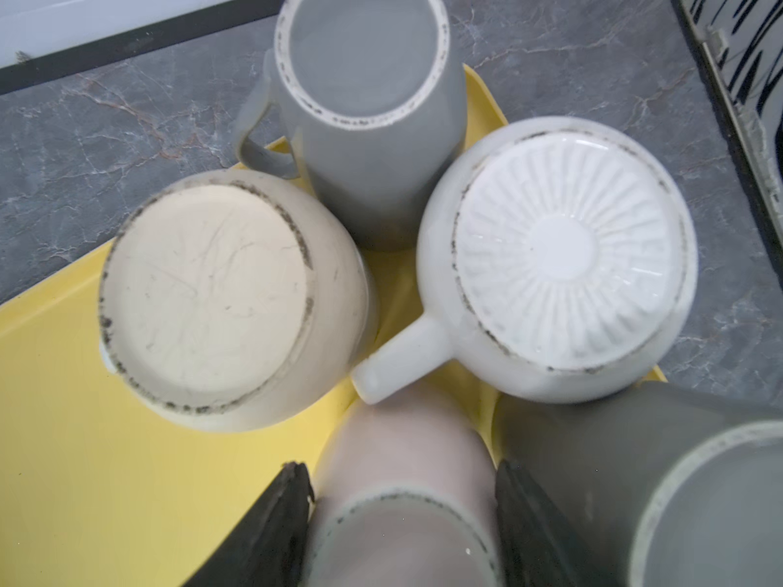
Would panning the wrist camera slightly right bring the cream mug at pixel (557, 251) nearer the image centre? Yes
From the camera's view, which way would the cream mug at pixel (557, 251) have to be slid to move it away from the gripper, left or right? Right
